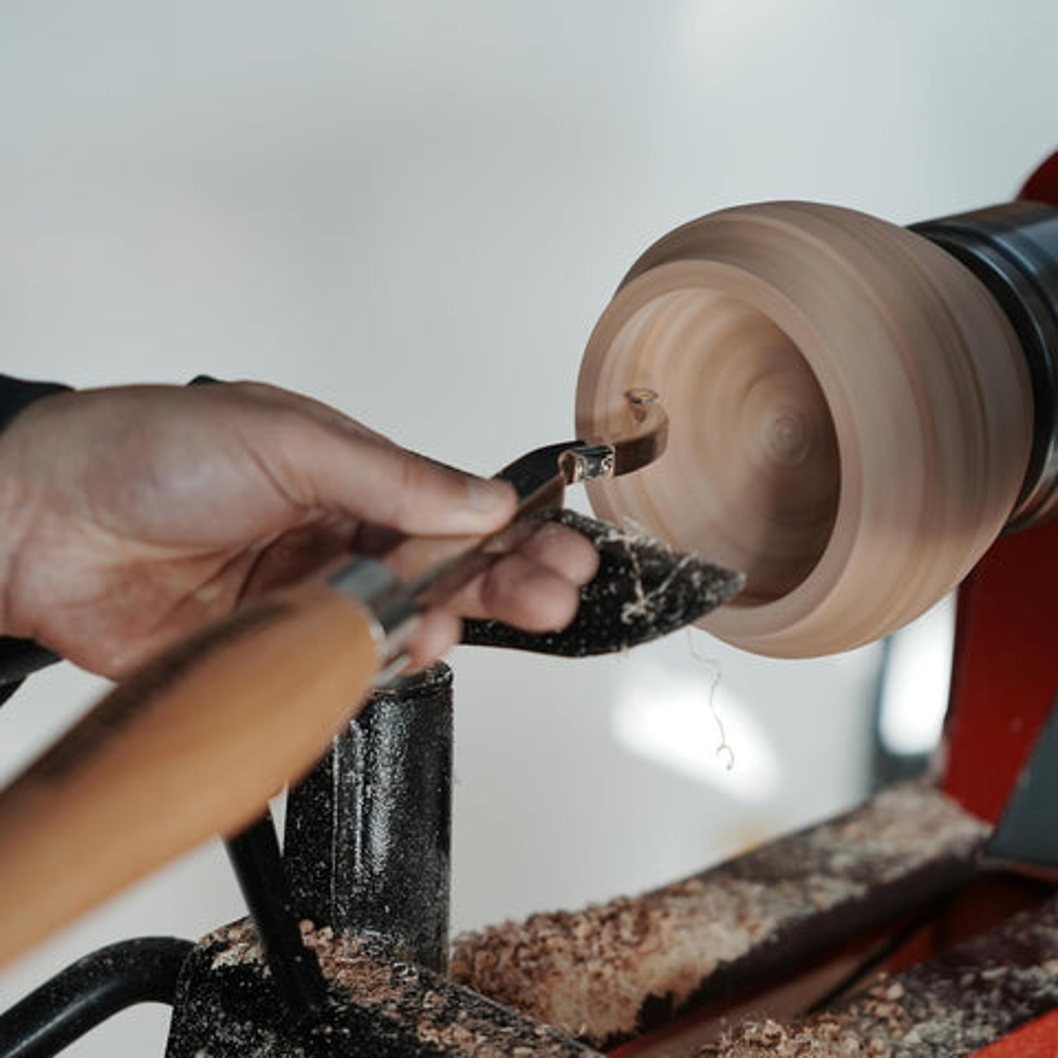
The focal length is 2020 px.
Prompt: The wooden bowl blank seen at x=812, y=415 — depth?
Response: The camera is 60.0 cm from the wooden bowl blank seen at x=812, y=415.

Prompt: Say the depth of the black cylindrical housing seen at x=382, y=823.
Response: 58.3 cm, roughly.

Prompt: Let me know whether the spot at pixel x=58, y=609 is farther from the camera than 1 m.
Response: Nope.

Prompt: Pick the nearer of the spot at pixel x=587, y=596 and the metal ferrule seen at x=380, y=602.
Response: That's the metal ferrule seen at x=380, y=602.

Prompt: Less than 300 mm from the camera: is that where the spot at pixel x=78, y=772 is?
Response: Nope.

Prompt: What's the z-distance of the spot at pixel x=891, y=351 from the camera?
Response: It's 54.3 cm away.

